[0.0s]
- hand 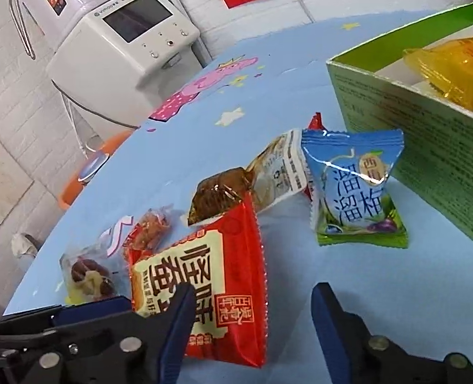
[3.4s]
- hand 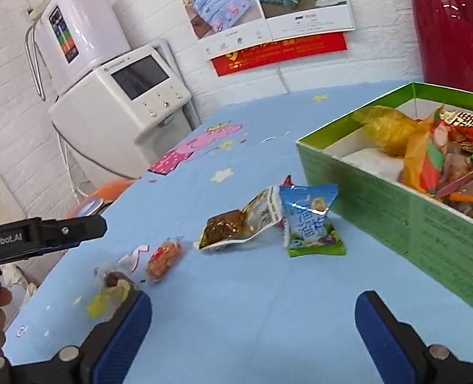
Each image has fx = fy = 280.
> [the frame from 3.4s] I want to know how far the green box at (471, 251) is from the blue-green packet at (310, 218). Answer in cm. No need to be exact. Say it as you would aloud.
twelve centimetres
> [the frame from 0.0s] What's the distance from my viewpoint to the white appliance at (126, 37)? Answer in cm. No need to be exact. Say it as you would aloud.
fifty-three centimetres
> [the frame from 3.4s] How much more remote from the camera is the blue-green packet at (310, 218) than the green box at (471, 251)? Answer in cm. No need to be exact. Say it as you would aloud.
nine centimetres
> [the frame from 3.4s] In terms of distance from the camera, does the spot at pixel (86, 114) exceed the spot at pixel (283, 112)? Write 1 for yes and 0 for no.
1
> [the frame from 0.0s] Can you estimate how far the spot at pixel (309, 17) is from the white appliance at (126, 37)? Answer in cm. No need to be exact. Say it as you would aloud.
forty centimetres
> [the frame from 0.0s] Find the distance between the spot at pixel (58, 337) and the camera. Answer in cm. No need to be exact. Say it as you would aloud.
ten centimetres
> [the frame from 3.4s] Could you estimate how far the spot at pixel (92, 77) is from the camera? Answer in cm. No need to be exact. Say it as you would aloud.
sixty-two centimetres
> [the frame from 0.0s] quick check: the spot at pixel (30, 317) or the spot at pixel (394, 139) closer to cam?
the spot at pixel (394, 139)
